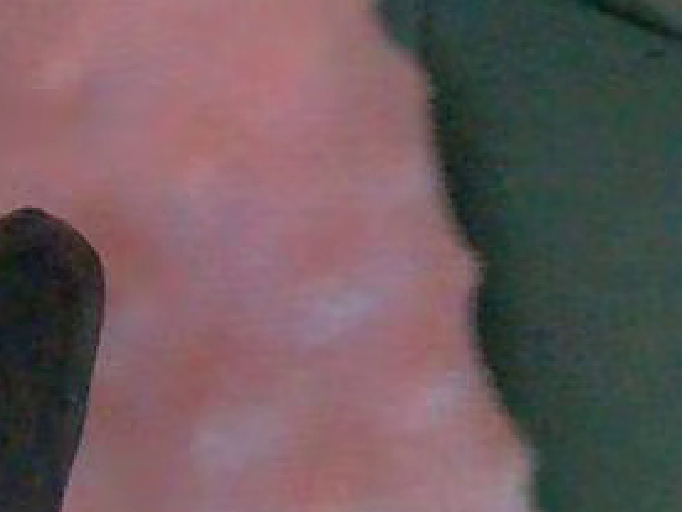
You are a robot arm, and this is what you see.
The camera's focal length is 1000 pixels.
The depth of the spot at pixel (13, 377) is 3 inches.
In camera coordinates, the spot at pixel (208, 498) has a depth of 5 inches.
From the lens, the spot at pixel (357, 505) is about 5 inches away.
Measured from the camera, the spot at pixel (389, 419) is 5 inches away.
Measured from the camera, the spot at pixel (58, 431) is 4 inches away.
distance from the spot at pixel (58, 431) to the spot at pixel (389, 419) is roughly 2 inches
